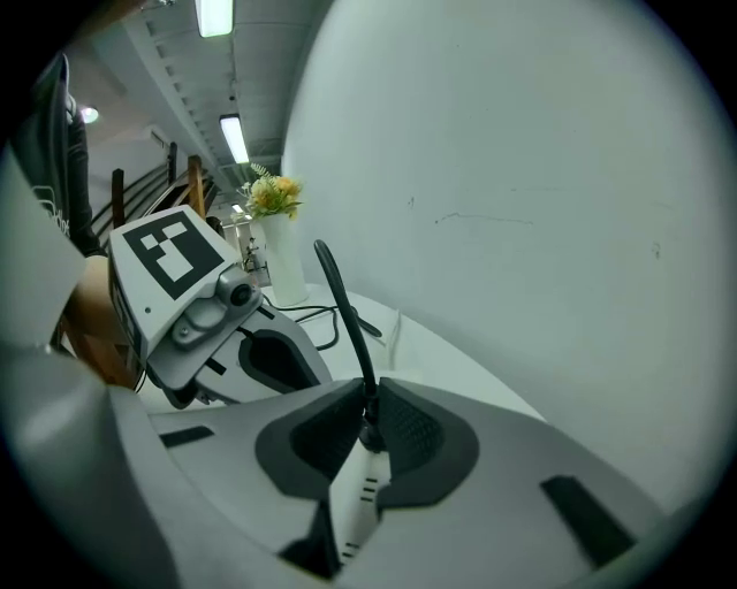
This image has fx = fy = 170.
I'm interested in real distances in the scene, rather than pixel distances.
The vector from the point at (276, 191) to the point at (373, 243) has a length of 10.6 inches.
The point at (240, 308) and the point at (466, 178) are 11.4 inches apart.
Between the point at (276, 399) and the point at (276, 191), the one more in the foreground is the point at (276, 399).
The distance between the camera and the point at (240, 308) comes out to 4.6 inches.
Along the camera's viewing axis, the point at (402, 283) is 14.2 inches out.
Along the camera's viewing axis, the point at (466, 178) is 7.4 inches out.
